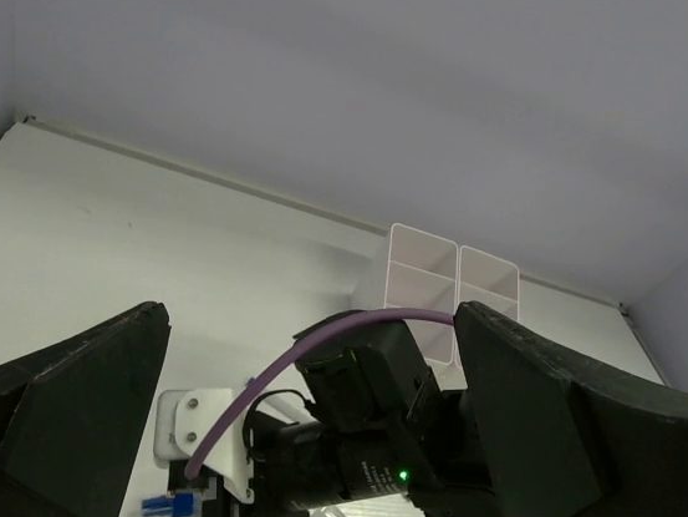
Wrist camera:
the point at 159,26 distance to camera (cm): 60.6
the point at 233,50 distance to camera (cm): 63.3
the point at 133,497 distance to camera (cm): 39.1
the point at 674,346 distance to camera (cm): 93.8
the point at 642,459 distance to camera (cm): 6.4
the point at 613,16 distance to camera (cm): 63.2
